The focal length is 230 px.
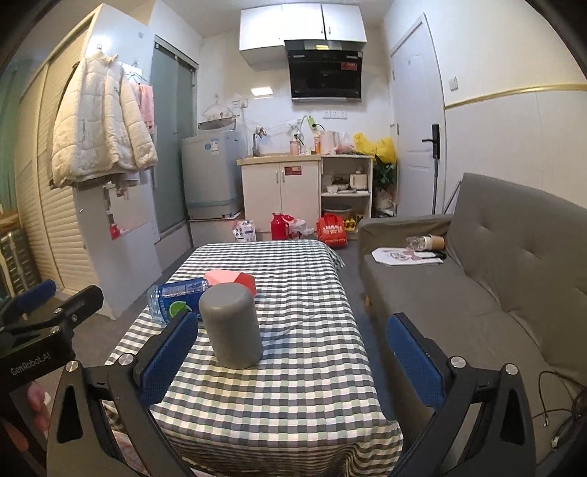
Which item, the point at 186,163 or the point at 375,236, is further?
the point at 186,163

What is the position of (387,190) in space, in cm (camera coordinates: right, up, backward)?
(97.5, 57.7, -214.3)

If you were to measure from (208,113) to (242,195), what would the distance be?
42.77 inches

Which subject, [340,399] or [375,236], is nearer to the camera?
[340,399]

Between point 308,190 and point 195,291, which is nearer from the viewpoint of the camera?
point 195,291

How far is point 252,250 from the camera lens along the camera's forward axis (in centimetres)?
64.7

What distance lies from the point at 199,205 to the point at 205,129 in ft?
2.925

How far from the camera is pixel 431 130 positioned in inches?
48.23

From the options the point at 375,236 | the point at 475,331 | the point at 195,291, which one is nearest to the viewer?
the point at 195,291

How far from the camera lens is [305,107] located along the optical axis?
205.9 cm

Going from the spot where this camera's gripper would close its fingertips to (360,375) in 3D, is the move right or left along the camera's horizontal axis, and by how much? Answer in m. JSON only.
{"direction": "right", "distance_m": 0.083}

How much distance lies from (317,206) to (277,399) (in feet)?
6.246

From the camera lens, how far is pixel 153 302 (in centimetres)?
31.6

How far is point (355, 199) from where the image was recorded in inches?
85.44

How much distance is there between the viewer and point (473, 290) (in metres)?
0.696

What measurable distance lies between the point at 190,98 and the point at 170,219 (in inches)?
56.35

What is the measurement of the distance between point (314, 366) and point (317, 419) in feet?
0.265

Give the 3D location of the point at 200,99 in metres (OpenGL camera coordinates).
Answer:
(-1.066, 1.691, -2.052)

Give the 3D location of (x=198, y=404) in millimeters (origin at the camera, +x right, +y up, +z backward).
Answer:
(-113, -189, -205)

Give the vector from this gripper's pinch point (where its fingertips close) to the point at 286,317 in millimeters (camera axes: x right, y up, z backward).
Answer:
(-12, -82, -240)

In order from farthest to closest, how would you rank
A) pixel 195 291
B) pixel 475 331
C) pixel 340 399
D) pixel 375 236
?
pixel 375 236
pixel 475 331
pixel 195 291
pixel 340 399

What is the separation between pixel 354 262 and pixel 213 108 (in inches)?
86.79

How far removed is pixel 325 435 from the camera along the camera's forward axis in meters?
0.173

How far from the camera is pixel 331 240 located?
6.232 feet

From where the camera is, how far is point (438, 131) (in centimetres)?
116.9

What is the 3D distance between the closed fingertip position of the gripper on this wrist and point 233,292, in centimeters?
15.3

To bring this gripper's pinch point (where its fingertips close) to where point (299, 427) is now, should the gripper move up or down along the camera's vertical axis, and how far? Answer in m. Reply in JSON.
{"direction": "down", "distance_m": 0.156}
